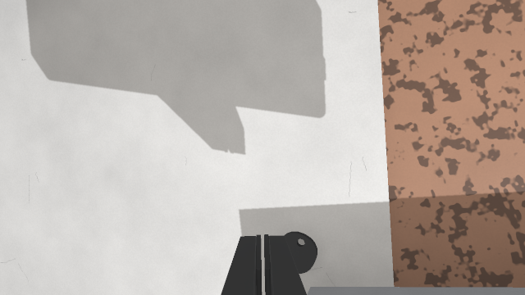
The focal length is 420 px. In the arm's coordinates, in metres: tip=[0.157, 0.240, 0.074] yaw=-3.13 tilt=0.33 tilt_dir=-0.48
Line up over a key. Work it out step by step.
Key: pixel (302, 251)
Spot straight below the gripper: (296, 213)
Gap right in the picture ≈ 0.004 m
Gap up in the picture ≈ -0.018 m
Picture right, in the arm's axes = (cos(yaw), sin(yaw)) = (cos(-3.13), sin(-3.13)) = (-1.000, -0.012)
Picture up, in the arm's axes = (-sin(yaw), cos(yaw)) = (0.012, -1.000)
Move = gap right × picture right + gap up × picture up = 0.004 × (-1.000, -0.012) + (-0.018) × (0.012, -1.000) = (-0.004, 0.018) m
New position = tip + move = (0.157, 0.240) + (-0.004, 0.018) = (0.153, 0.258) m
Length of the move = √((-0.004)² + 0.018²) = 0.018 m
Lined up already (within 0.02 m)? 0.018 < 0.02, so yes
